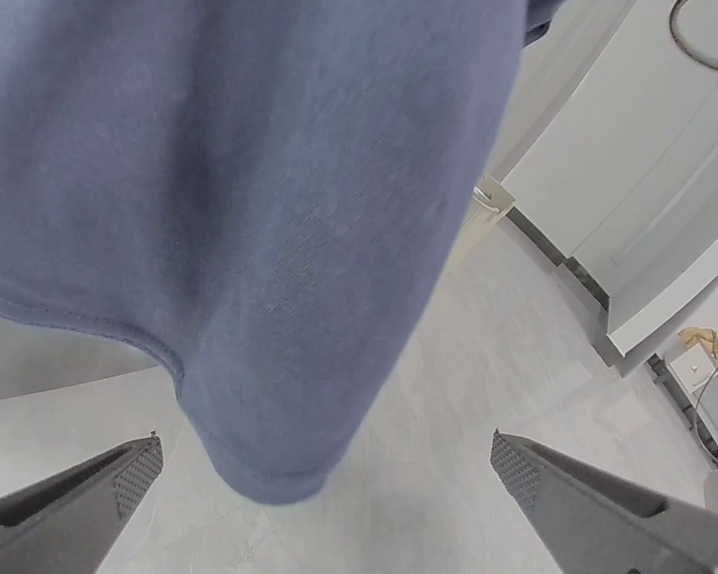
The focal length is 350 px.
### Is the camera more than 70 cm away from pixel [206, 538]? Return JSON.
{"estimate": false}

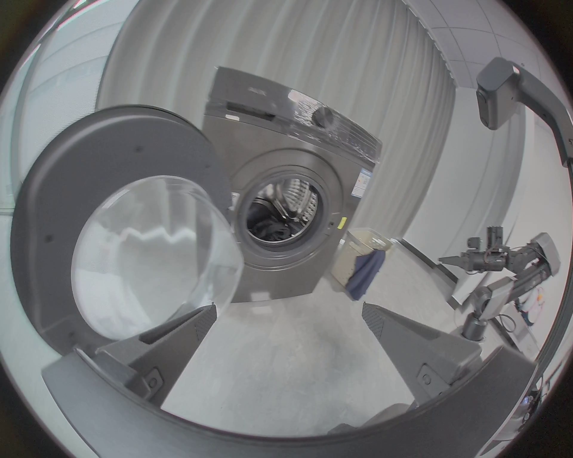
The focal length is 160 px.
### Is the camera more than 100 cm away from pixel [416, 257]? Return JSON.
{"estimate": true}

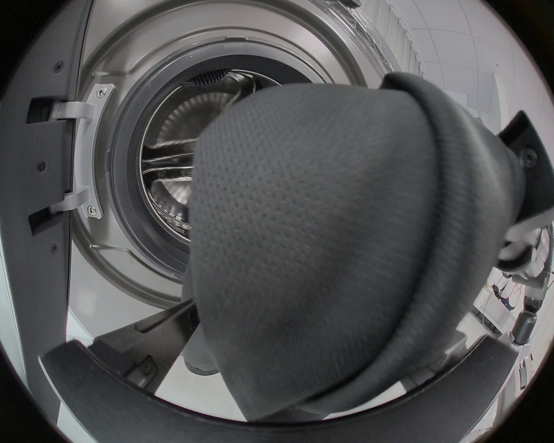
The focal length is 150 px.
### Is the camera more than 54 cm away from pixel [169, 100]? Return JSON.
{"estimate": false}

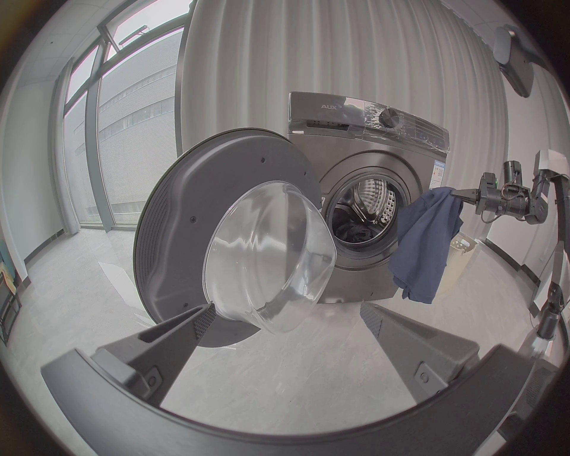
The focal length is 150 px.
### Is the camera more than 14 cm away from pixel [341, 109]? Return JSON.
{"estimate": true}

